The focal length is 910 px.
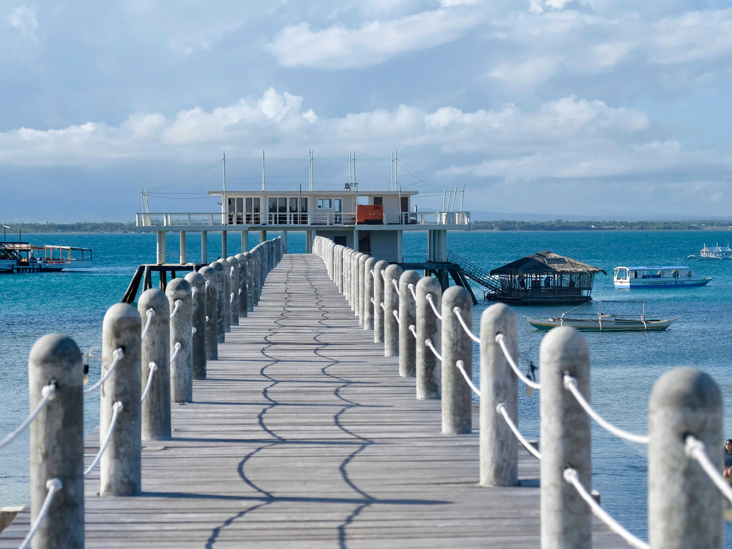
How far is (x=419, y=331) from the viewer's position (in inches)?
339

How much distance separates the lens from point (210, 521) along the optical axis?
514 cm

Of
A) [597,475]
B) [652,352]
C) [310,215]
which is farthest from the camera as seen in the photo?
[310,215]

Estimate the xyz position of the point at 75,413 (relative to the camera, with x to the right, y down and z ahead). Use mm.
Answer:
(-1311, 627, 4118)

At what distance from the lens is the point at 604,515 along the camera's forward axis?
169 inches

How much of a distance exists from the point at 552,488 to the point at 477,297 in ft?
245

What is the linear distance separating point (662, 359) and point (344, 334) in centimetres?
3224

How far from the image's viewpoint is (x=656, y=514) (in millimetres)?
2999

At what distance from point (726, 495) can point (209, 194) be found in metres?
69.4

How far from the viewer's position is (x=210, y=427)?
7.66 m

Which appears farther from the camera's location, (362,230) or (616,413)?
(362,230)

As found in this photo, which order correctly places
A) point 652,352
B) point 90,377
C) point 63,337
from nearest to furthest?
point 63,337
point 90,377
point 652,352

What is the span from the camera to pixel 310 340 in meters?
13.7

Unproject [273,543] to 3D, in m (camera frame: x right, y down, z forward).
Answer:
(-0.48, 1.41, 4.79)

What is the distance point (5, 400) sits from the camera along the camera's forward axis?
3112 cm

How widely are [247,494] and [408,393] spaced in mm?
3775

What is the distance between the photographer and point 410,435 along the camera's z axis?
24.0 feet

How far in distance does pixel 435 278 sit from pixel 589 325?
46.3 m

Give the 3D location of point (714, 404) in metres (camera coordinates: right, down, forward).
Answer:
(1.10, 0.41, 2.89)

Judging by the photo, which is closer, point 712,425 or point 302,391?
point 712,425

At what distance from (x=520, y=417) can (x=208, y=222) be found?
39252mm

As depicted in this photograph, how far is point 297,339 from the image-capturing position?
13.8 metres

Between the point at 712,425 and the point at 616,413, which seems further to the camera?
the point at 616,413
